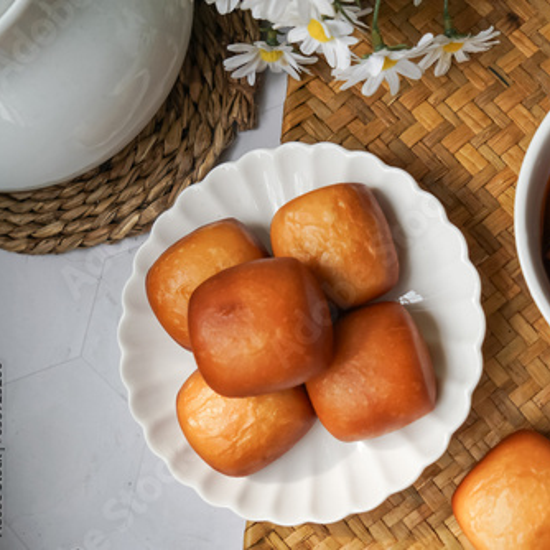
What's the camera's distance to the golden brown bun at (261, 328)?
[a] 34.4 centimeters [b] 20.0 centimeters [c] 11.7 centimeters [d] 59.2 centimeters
d
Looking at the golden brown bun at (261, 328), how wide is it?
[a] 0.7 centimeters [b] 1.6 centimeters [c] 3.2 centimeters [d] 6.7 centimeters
d
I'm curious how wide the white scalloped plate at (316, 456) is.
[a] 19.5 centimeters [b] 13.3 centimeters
a
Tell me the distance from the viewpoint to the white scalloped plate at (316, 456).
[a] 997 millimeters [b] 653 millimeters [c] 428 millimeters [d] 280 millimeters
b
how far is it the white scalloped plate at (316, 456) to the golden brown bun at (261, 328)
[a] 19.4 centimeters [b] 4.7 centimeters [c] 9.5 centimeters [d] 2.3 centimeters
c
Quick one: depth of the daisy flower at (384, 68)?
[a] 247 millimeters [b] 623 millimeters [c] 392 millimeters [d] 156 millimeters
b
